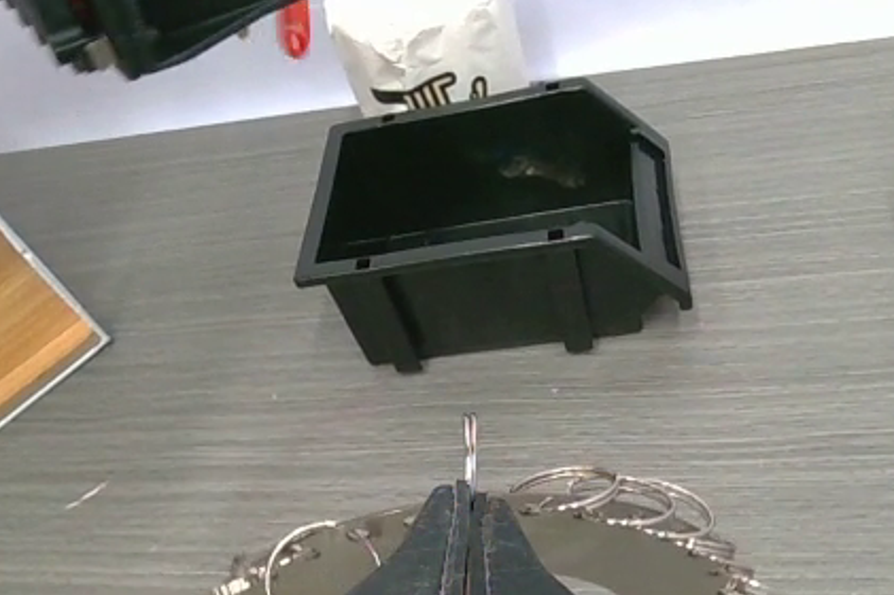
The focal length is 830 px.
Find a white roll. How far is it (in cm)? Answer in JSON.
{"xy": [421, 18], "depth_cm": 44.0}
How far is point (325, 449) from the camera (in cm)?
42.3
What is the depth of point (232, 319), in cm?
49.8
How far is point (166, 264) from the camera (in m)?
0.546
